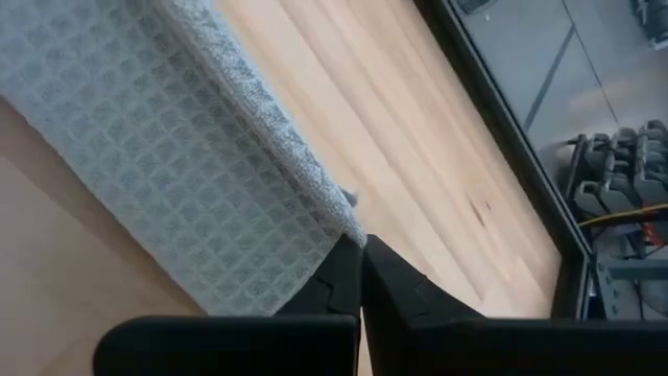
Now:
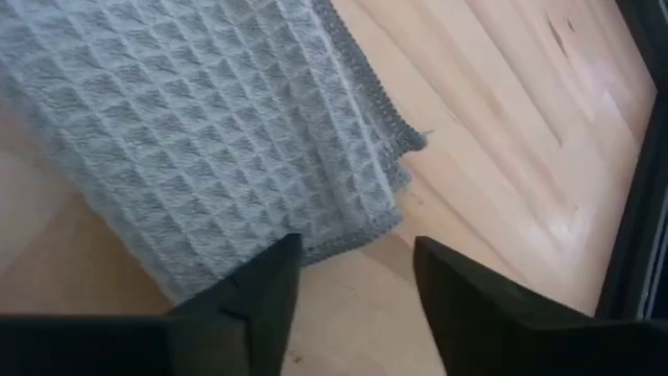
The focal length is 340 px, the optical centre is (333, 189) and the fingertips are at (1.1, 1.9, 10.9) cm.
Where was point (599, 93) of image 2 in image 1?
[514, 259]
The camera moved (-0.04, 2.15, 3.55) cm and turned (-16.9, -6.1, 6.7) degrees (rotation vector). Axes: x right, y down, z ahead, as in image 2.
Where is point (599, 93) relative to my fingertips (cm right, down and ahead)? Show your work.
In image 1: (514, 259)
Lens distortion: small
Corrected for the turn = (514, 259) rotated by (16.9, 6.1, -6.7) degrees = (563, 134)
Parallax in y = 134 − 93 = 41 px
Pixels from centre = 134 − 189 = -55 px
Depth = (focal length × move down − pixels from centre × move ahead) ÷ parallax = (340 × 2.15 − (-55) × 3.55) ÷ 41 = (731 − (-195.25)) ÷ 41 = 926.25 ÷ 41 = 22.6 cm
Right of the camera ≈ 17.9 cm
Down from the camera ≈ -6.5 cm
From the fingertips = (right, down, depth) − fingertips = (17.9, -6.5, 22.6) − (1.1, 1.9, 10.9) = (16.8, -8.4, 11.7) cm
Between the fingers? no
